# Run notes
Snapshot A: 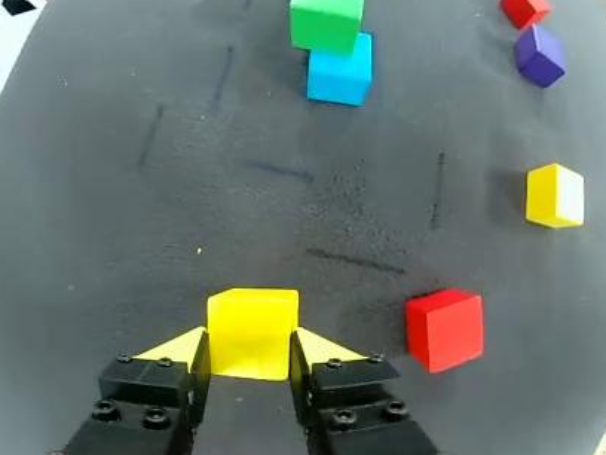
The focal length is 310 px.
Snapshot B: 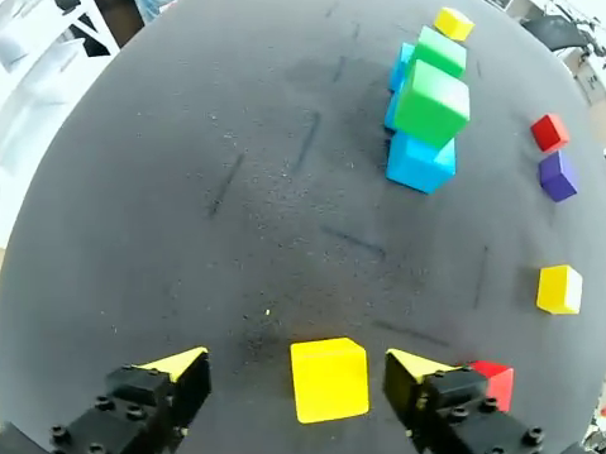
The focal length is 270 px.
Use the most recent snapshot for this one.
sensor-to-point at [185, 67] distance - 0.17 metres
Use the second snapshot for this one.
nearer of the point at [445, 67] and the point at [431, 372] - the point at [431, 372]
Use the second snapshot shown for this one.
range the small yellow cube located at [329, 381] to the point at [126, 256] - 0.12 metres
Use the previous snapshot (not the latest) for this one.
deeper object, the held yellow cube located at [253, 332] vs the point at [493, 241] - the point at [493, 241]
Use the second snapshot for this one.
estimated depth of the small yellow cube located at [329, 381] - 0.09 metres
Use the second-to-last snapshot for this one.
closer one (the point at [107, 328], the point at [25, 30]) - the point at [107, 328]
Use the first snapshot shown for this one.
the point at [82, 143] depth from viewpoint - 0.15 metres
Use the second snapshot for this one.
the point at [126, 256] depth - 0.13 metres
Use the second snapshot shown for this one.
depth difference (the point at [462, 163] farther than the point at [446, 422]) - 0.11 metres
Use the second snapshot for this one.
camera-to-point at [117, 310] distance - 0.12 metres
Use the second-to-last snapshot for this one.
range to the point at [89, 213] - 0.15 metres
